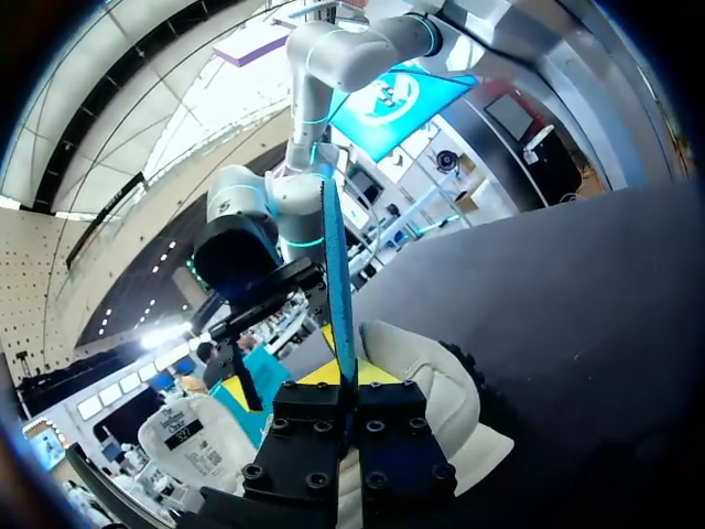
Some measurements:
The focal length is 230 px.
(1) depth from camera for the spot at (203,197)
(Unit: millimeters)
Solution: 4924
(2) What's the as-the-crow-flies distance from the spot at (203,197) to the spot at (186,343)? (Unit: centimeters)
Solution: 407.1
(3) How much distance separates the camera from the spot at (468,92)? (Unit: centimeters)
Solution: 114.4
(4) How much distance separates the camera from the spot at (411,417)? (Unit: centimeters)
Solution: 7.0
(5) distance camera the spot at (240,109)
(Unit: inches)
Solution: 165.9
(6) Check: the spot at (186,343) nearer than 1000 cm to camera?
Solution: yes
